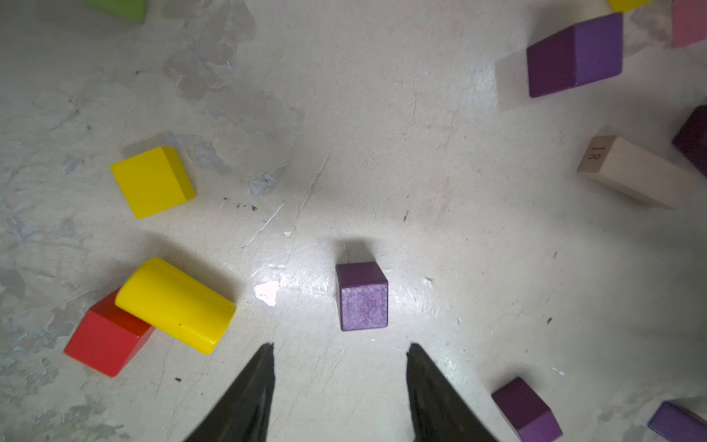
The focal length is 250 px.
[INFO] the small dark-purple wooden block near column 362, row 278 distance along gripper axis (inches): 2.2
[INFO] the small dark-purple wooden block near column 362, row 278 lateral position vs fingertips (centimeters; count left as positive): -1.2
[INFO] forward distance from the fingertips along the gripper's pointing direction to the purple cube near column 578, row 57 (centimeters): 9.1
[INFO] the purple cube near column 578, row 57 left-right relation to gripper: right
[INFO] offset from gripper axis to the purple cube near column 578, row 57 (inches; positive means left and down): [-5.0, -3.9]
